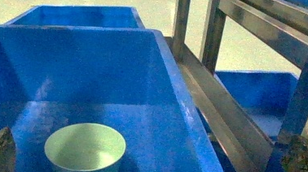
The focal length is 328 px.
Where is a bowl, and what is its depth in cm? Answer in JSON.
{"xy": [85, 154], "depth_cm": 53.5}
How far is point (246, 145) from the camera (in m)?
0.61
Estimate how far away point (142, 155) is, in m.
0.55
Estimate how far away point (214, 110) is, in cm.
74.5
